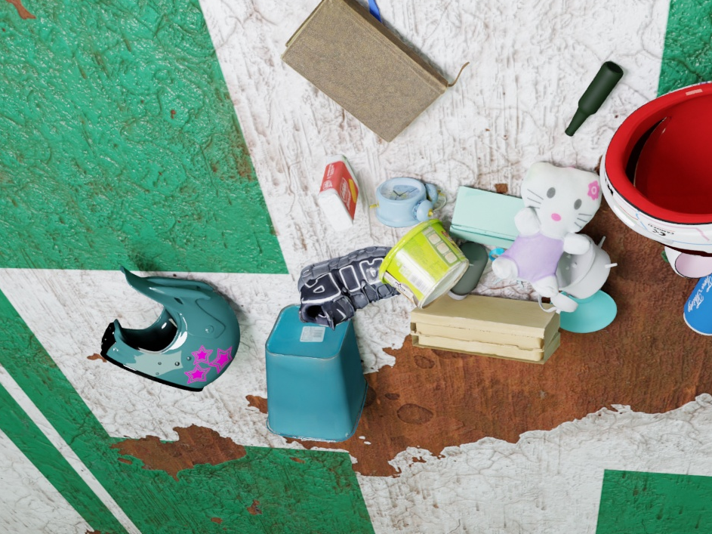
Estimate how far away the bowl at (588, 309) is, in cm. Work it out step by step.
Opposite edges: (559, 319), (616, 307)
Physical size: about 10.8 cm
Size in pixels = sqrt((616 - 559)^2 + (319 - 307)^2) = 58 px
Focal length: about 690 px
Depth = focal length * physical size / size in pixels = 690 * 10.8 / 58 = 128.5 cm
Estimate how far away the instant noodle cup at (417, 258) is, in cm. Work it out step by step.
Opposite edges: (382, 282), (442, 222)
Physical size: about 14.4 cm
Size in pixels = sqrt((442 - 382)^2 + (282 - 222)^2) = 85 px
Depth = focal length * physical size / size in pixels = 690 * 14.4 / 85 = 116.9 cm
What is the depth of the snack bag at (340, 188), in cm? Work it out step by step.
Opposite edges: (345, 157), (332, 227)
Physical size: about 11.6 cm
Size in pixels = sqrt((345 - 332)^2 + (227 - 157)^2) = 71 px
Depth = focal length * physical size / size in pixels = 690 * 11.6 / 71 = 112.7 cm
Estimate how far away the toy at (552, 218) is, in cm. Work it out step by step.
Opposite edges: (587, 170), (541, 295)
Physical size: about 21.2 cm
Size in pixels = sqrt((587 - 541)^2 + (295 - 170)^2) = 133 px
Depth = focal length * physical size / size in pixels = 690 * 21.2 / 133 = 110.0 cm
